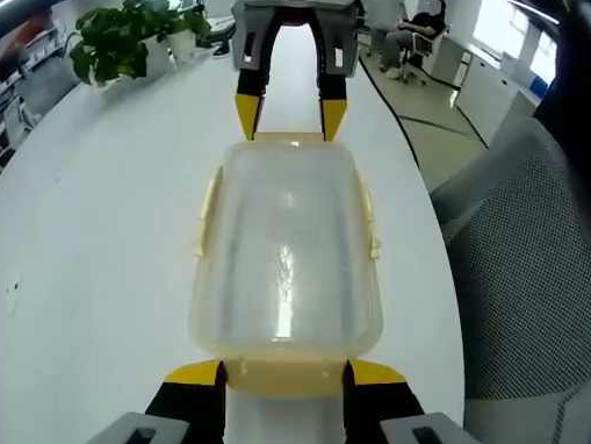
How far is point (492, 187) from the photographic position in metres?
0.230

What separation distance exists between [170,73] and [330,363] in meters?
0.702

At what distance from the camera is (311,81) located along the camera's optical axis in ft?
1.444

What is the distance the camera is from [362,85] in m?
0.451

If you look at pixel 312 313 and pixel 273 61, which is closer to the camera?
pixel 312 313

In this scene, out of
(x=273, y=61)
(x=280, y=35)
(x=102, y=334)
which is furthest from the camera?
(x=280, y=35)

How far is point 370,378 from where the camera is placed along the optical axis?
0.081 meters

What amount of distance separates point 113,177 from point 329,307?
1.115 ft

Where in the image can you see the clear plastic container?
(286,256)

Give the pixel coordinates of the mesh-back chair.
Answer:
[535,266]

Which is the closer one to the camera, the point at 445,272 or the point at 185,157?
the point at 445,272

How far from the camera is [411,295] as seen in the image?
0.208m

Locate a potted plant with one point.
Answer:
(128, 33)

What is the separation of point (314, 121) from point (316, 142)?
15.8 cm

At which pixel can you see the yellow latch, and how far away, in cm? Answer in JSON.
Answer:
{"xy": [286, 374], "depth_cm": 10.4}

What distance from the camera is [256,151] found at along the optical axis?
0.225 metres

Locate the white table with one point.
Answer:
(83, 256)

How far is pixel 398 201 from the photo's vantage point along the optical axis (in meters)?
0.272

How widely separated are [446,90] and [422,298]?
11.407 ft

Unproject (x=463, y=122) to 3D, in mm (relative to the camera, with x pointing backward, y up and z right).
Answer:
(-2005, 1104, 1768)

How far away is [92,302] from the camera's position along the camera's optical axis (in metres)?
0.185

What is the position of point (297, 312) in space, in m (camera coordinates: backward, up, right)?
(-0.177, -0.067, 0.002)
